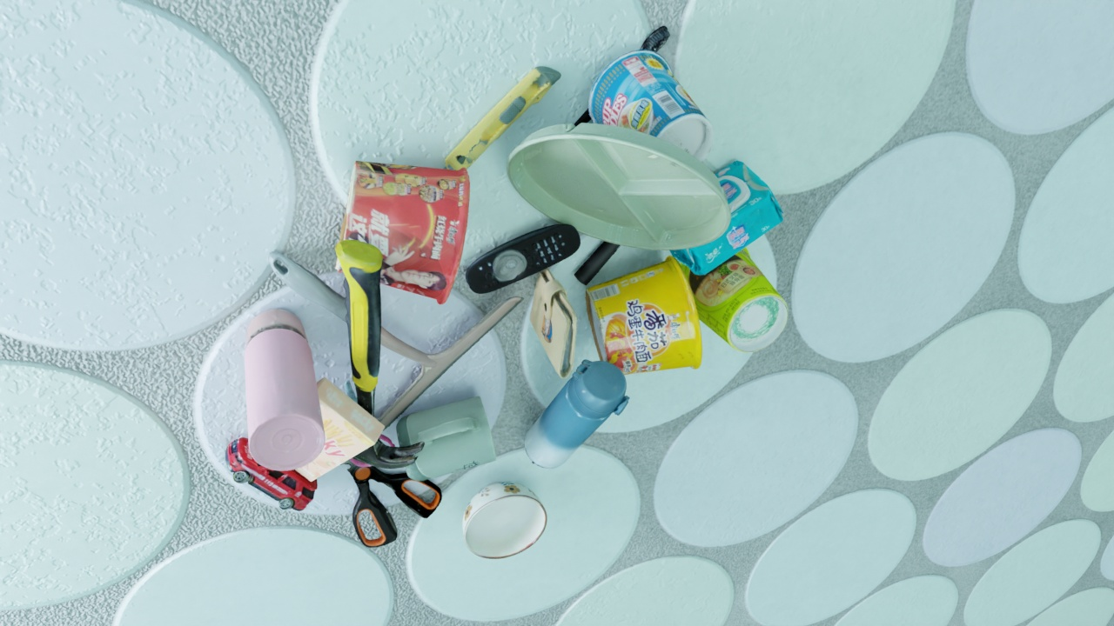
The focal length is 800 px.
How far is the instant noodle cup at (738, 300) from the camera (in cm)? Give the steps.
Opposite edges: (713, 270), (768, 345)
Actual size across the line of sight ≈ 11.3 cm
Size in the image = √((768 - 713)² + (345 - 270)²) = 93 px
Distance from the camera = focal length × actual size / size in the image = 800 × 11.3 / 93 = 97.2 cm
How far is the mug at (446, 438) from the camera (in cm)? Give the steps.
Opposite edges: (399, 444), (487, 420)
Actual size across the line of sight ≈ 10.9 cm
Size in the image = √((487 - 399)² + (444 - 420)²) = 91 px
Distance from the camera = focal length × actual size / size in the image = 800 × 10.9 / 91 = 95.8 cm
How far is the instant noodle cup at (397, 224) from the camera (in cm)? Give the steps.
Opposite edges: (437, 168), (438, 303)
Actual size across the line of sight ≈ 13.1 cm
Size in the image = √((438 - 437)² + (303 - 168)²) = 135 px
Distance from the camera = focal length × actual size / size in the image = 800 × 13.1 / 135 = 77.6 cm
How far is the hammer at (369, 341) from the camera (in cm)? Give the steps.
Opposite edges: (370, 244), (390, 469)
Actual size across the line of sight ≈ 23.0 cm
Size in the image = √((390 - 370)² + (469 - 244)²) = 226 px
Distance from the camera = focal length × actual size / size in the image = 800 × 23.0 / 226 = 81.4 cm
